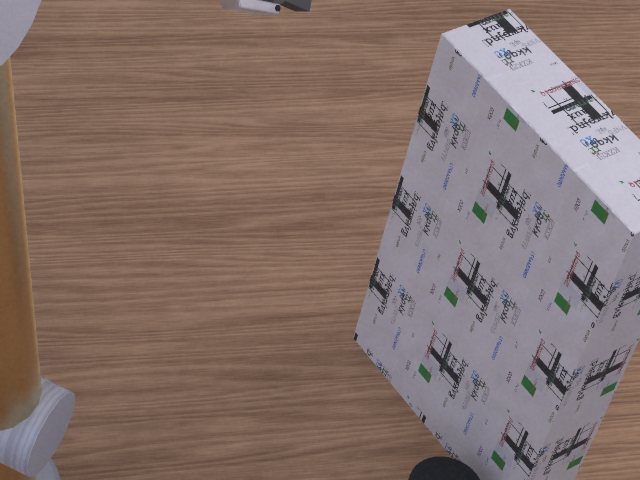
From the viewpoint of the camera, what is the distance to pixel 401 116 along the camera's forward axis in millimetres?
1568

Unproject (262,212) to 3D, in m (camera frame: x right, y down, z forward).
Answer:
(-0.044, -0.021, 1.472)

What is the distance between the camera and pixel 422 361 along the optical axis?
1.33m

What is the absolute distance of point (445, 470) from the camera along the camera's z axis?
4.234 ft

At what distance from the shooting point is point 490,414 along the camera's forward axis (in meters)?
1.29

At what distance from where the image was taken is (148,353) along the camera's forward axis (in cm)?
136.4

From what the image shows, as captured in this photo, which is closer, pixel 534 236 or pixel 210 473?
pixel 534 236

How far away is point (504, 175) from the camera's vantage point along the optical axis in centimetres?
118.1

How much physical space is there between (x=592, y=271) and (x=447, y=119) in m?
0.14

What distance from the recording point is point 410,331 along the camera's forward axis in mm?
1335

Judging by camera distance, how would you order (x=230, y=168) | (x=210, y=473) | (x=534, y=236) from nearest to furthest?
(x=534, y=236) < (x=210, y=473) < (x=230, y=168)

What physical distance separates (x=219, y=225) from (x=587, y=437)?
336mm

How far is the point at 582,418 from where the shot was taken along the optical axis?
4.124 ft

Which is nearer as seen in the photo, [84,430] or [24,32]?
[24,32]

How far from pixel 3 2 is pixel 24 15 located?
0.03 meters

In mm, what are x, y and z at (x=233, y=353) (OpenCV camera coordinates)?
(-62, 81, 1377)

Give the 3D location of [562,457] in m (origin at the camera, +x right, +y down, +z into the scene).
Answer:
(0.161, 0.145, 1.286)

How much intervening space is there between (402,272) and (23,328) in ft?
1.11

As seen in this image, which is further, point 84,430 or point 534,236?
point 84,430

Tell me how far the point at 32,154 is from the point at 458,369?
1.270ft

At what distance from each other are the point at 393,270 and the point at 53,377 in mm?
246

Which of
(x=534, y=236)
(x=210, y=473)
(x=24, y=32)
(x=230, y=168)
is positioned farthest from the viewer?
(x=230, y=168)

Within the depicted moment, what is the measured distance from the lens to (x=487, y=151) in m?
1.19
